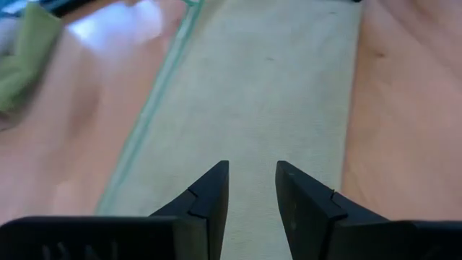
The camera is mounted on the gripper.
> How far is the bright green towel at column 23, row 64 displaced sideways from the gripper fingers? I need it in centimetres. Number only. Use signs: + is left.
31.8
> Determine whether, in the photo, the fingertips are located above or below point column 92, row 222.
above
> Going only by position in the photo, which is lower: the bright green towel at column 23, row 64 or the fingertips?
the fingertips
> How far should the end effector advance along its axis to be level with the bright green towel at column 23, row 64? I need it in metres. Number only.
0.254
